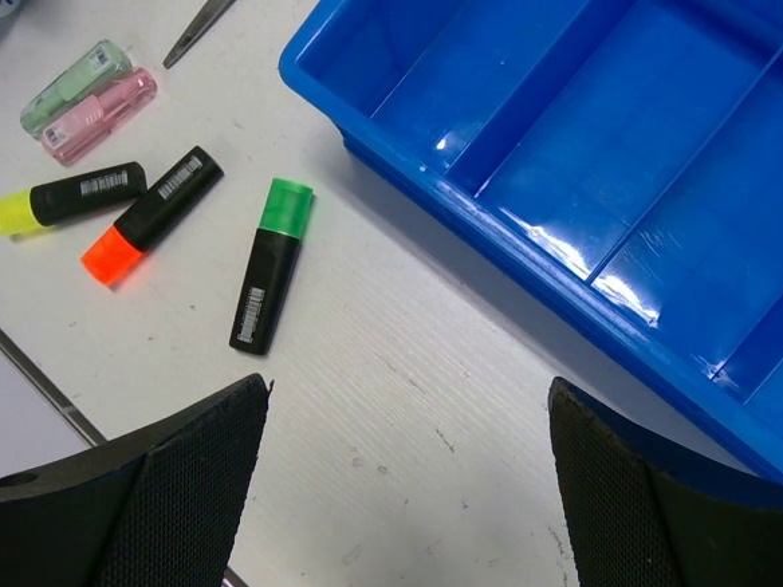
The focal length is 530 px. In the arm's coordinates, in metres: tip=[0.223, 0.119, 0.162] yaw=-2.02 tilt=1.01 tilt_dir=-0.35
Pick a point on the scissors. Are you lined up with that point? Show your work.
Scissors: pixel (191, 34)
Where the gripper would land if lowered vertically: (461, 390)
Gap right in the picture ≈ -0.178 m
Gap up in the picture ≈ 0.234 m
Picture right, in the arm's axes = (cos(yaw), sin(yaw)) = (cos(-2.02), sin(-2.02)) = (-0.434, -0.901)
Picture up, in the arm's axes = (-sin(yaw), cos(yaw)) = (0.901, -0.434)
Move = gap right · picture right + gap up · picture up = -0.178 · (-0.434, -0.901) + 0.234 · (0.901, -0.434) = (0.288, 0.059) m
New position = tip + move = (0.223, 0.119) + (0.288, 0.059) = (0.511, 0.178) m
Distance to move = √(0.288² + 0.059²) = 0.294 m
Lined up (within 0.02 m)? 0.294 ≥ 0.02, so no
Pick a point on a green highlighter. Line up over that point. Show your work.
Green highlighter: pixel (280, 233)
Where the gripper would land if lowered vertically: (461, 390)
Gap right in the picture ≈ -0.105 m
Gap up in the picture ≈ 0.091 m
Picture right, in the arm's axes = (cos(yaw), sin(yaw)) = (cos(-2.02), sin(-2.02)) = (-0.434, -0.901)
Picture up, in the arm's axes = (-sin(yaw), cos(yaw)) = (0.901, -0.434)
Move = gap right · picture right + gap up · picture up = -0.105 · (-0.434, -0.901) + 0.091 · (0.901, -0.434) = (0.128, 0.055) m
New position = tip + move = (0.223, 0.119) + (0.128, 0.055) = (0.351, 0.174) m
Distance to move = √(0.128² + 0.055²) = 0.139 m
Lined up to begin with (within 0.02 m)? 0.139 ≥ 0.02, so no
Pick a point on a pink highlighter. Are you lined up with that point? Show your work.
Pink highlighter: pixel (74, 133)
Where the gripper would land if lowered vertically: (461, 390)
Gap right in the picture ≈ -0.252 m
Gap up in the picture ≈ 0.166 m
Picture right, in the arm's axes = (cos(yaw), sin(yaw)) = (cos(-2.02), sin(-2.02)) = (-0.434, -0.901)
Picture up, in the arm's axes = (-sin(yaw), cos(yaw)) = (0.901, -0.434)
Move = gap right · picture right + gap up · picture up = -0.252 · (-0.434, -0.901) + 0.166 · (0.901, -0.434) = (0.259, 0.155) m
New position = tip + move = (0.223, 0.119) + (0.259, 0.155) = (0.482, 0.274) m
Distance to move = √(0.259² + 0.155²) = 0.302 m
Lined up (within 0.02 m)? 0.302 ≥ 0.02, so no
